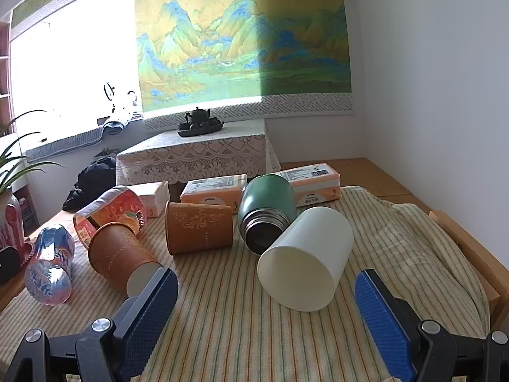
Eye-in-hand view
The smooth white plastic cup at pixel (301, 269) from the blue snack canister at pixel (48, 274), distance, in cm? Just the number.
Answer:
29.0
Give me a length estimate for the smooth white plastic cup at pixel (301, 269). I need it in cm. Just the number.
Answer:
11.2
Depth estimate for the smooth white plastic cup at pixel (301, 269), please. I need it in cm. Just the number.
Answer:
22.1
